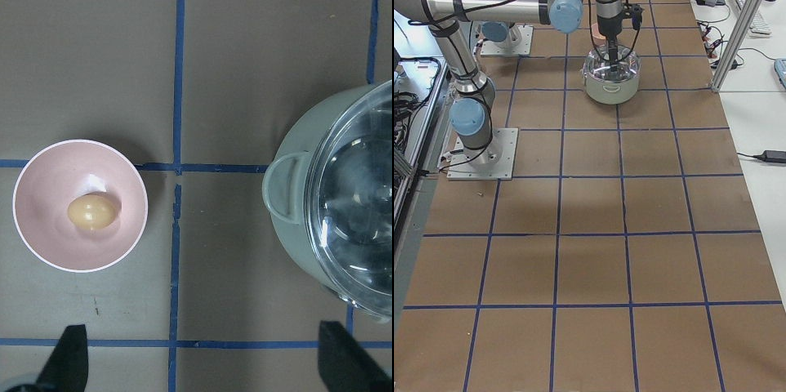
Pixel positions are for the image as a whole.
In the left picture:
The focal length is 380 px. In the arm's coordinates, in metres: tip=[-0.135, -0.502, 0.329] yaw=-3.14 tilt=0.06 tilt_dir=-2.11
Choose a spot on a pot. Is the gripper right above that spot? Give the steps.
Pot: pixel (291, 197)
Spot straight below the gripper: (173, 226)
Offset right in the image ≈ 0.114 m
Offset up in the image ≈ 0.043 m
Image right, in the arm's axes = (cos(yaw), sin(yaw)) = (cos(-3.14), sin(-3.14)) = (-1.000, -0.002)
Image up, in the arm's axes = (-sin(yaw), cos(yaw)) = (0.002, -1.000)
Move = offset right × image right + offset up × image up = 0.114 × (-1.000, -0.002) + 0.043 × (0.002, -1.000) = (-0.114, -0.043) m
Goal = tip + move = (-0.135, -0.502) + (-0.114, -0.043) = (-0.249, -0.545) m
Length of the move = √((-0.114)² + (-0.043)²) = 0.122 m
Lined up (within 0.02 m)? 0.122 ≥ 0.02, so no
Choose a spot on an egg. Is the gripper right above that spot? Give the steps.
Egg: pixel (92, 212)
Spot straight below the gripper: (173, 226)
Offset right in the image ≈ -0.098 m
Offset up in the image ≈ 0.025 m
Image right, in the arm's axes = (cos(yaw), sin(yaw)) = (cos(-3.14), sin(-3.14)) = (-1.000, -0.002)
Image up, in the arm's axes = (-sin(yaw), cos(yaw)) = (0.002, -1.000)
Move = offset right × image right + offset up × image up = -0.098 × (-1.000, -0.002) + 0.025 × (0.002, -1.000) = (0.098, -0.025) m
Goal = tip + move = (-0.135, -0.502) + (0.098, -0.025) = (-0.037, -0.527) m
Length of the move = √(0.098² + (-0.025)²) = 0.101 m
Lined up (within 0.02 m)? 0.101 ≥ 0.02, so no
